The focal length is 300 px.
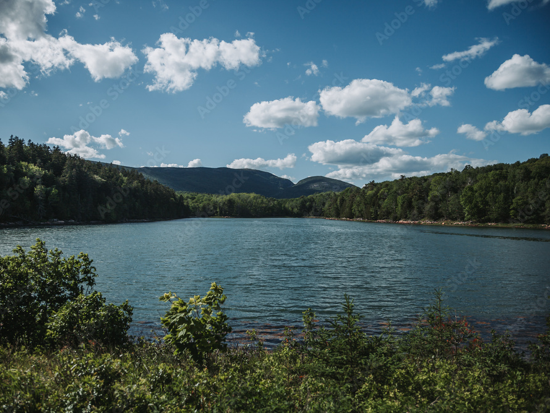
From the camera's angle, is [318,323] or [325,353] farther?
[318,323]

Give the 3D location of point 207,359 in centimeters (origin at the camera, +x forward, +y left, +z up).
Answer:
(771, 172, -391)

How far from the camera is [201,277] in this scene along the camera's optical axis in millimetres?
26725

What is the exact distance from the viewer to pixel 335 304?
19.6 metres

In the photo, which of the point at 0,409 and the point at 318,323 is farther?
the point at 318,323

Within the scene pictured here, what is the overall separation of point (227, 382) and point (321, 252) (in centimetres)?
4006

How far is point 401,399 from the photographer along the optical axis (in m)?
5.01

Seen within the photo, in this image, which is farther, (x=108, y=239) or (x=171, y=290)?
(x=108, y=239)

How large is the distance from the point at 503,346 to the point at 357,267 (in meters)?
25.2

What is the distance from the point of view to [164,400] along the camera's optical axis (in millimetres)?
4766

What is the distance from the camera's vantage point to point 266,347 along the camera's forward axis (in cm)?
1250

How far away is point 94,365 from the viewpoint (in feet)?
17.9

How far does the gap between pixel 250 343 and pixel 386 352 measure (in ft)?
21.7

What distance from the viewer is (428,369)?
275 inches

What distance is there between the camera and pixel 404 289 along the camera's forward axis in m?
23.9

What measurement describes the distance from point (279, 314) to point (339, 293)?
6.72 m

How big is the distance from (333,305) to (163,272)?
56.2 feet

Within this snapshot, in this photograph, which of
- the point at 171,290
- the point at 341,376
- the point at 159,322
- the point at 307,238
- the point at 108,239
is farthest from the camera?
the point at 307,238

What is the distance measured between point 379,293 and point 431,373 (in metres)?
17.0

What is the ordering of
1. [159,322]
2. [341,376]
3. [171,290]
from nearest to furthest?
[341,376]
[159,322]
[171,290]

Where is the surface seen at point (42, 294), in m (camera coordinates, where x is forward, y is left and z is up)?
(9.48, 7.37, -2.80)

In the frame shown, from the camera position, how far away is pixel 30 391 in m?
4.91

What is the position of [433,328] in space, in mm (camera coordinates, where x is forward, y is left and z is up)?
(9618, -4954, -3833)
